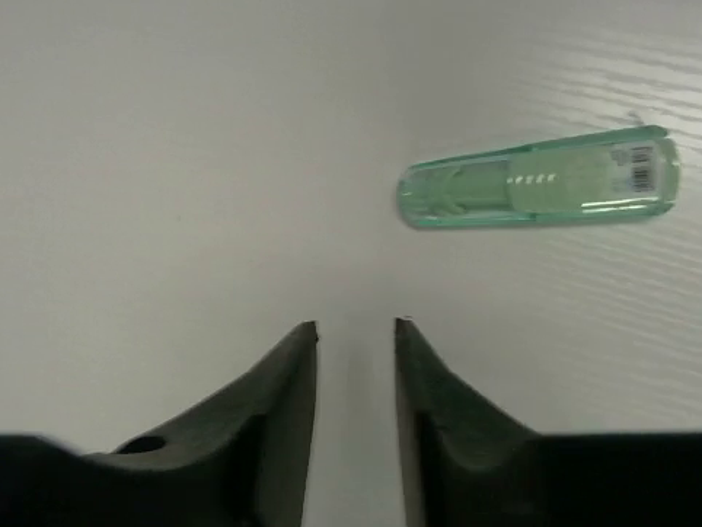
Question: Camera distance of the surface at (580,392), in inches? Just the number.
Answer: 7.3

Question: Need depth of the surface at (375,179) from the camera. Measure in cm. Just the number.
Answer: 20.4

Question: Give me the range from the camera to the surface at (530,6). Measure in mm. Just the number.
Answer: 186

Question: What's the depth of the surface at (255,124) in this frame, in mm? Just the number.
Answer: 218

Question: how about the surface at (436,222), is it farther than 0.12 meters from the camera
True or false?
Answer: true

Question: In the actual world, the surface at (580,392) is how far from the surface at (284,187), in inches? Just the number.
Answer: 4.9

